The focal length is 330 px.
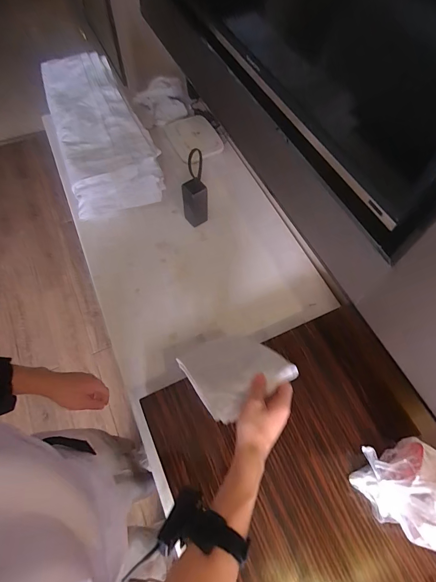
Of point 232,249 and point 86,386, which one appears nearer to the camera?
point 86,386

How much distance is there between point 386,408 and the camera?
626mm

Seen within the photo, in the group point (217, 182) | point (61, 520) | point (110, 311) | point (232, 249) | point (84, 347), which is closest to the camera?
point (61, 520)

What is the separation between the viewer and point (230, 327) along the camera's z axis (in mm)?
784

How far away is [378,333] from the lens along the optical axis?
0.590m

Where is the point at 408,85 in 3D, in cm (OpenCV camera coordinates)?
(55.1, -59.2, 94.4)

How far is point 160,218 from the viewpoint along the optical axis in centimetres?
95.1

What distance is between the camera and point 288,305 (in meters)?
0.842

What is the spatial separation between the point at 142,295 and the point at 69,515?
0.537 metres

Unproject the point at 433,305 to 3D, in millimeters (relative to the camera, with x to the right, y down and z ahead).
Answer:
(318, 22, 484)

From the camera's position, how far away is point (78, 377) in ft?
1.967

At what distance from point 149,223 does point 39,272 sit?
0.975m

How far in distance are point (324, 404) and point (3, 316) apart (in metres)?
1.493

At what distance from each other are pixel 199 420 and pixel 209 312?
0.910ft

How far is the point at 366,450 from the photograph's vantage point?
56.0 centimetres

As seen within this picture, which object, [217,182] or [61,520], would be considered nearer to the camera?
[61,520]

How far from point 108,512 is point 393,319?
52.6 cm

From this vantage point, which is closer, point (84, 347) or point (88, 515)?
point (88, 515)

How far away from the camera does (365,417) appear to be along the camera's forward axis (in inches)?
24.94

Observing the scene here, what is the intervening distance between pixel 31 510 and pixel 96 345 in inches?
48.64

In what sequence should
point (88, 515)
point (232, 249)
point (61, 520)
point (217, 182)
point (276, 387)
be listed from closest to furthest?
point (61, 520) → point (88, 515) → point (276, 387) → point (232, 249) → point (217, 182)

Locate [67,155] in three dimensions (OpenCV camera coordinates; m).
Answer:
(-0.423, -0.381, 0.920)

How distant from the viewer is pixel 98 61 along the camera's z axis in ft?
3.368
